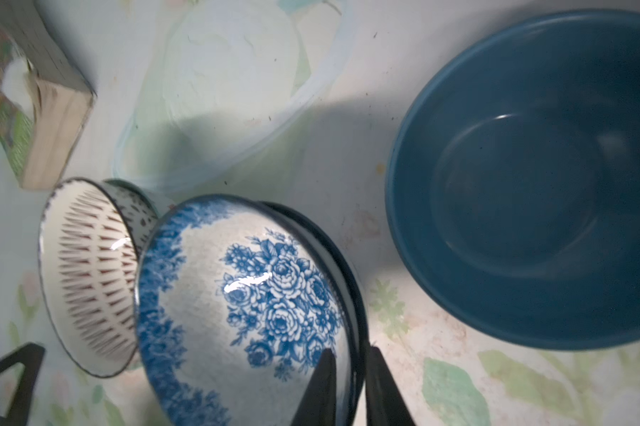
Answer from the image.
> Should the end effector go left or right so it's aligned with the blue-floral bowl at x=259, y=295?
left
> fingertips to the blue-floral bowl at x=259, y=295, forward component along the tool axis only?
1.7 in
